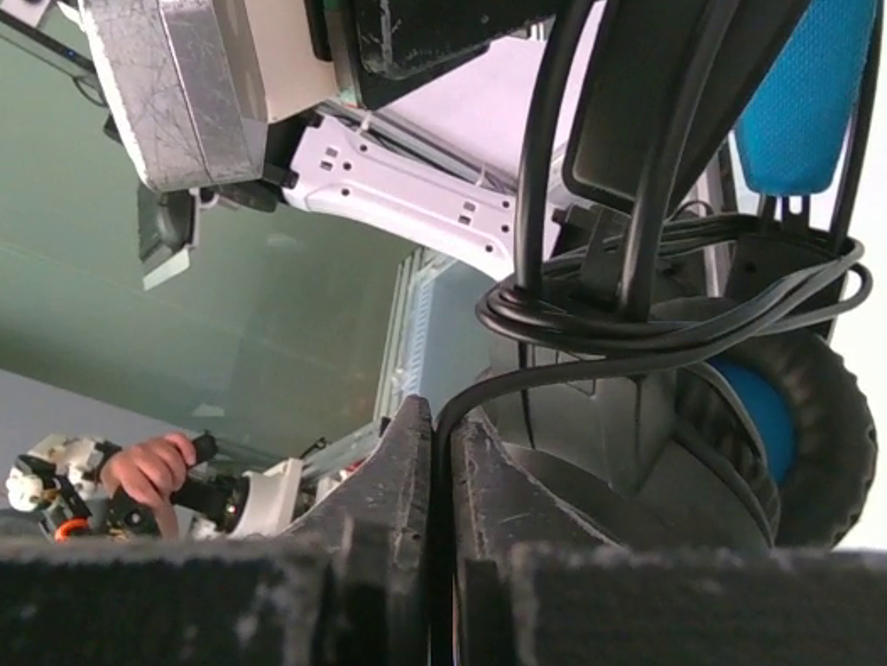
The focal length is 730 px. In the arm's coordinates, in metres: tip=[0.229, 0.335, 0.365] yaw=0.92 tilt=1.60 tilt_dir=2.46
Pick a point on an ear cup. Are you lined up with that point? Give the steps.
Ear cup: pixel (825, 484)
Spot straight below the gripper: (673, 498)
Offset right in the image ≈ 0.002 m
Offset up in the image ≈ 0.028 m
Image right, in the arm's axes = (cos(yaw), sin(yaw)) = (cos(0.92), sin(0.92)) = (0.606, 0.796)
Image up, in the arm's axes = (-sin(yaw), cos(yaw)) = (-0.796, 0.606)
Move = offset right × image right + offset up × image up = 0.002 × (0.606, 0.796) + 0.028 × (-0.796, 0.606) = (-0.021, 0.019) m
Target = tip + move = (0.229, 0.335) + (-0.021, 0.019) = (0.208, 0.354) m
Distance to move = √((-0.021)² + 0.019²) = 0.028 m
Lined up (within 0.02 m)? 0.028 ≥ 0.02, so no
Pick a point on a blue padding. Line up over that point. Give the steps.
Blue padding: pixel (769, 414)
Spot straight below the gripper: (673, 498)
Offset right in the image ≈ 0.003 m
Offset up in the image ≈ 0.046 m
Image right, in the arm's axes = (cos(yaw), sin(yaw)) = (cos(0.92), sin(0.92)) = (0.606, 0.796)
Image up, in the arm's axes = (-sin(yaw), cos(yaw)) = (-0.796, 0.606)
Move = offset right × image right + offset up × image up = 0.003 × (0.606, 0.796) + 0.046 × (-0.796, 0.606) = (-0.035, 0.030) m
Target = tip + move = (0.229, 0.335) + (-0.035, 0.030) = (0.194, 0.365) m
Distance to move = √((-0.035)² + 0.030²) = 0.046 m
Lined up already (within 0.02 m)? 0.046 ≥ 0.02, so no
